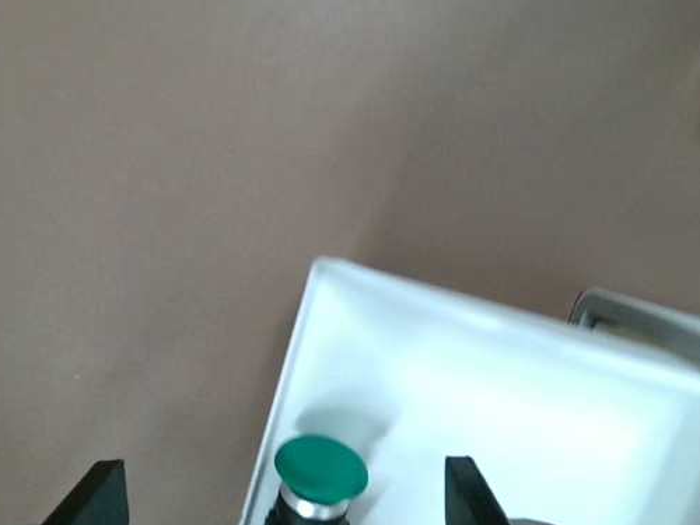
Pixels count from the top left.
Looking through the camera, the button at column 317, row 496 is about 20.9 centimetres away.
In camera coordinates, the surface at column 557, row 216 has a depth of 31.2 centimetres.
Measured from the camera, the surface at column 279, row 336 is 31.2 centimetres away.
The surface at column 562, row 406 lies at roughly 24.6 centimetres from the camera.
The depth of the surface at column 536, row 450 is 25.0 centimetres.
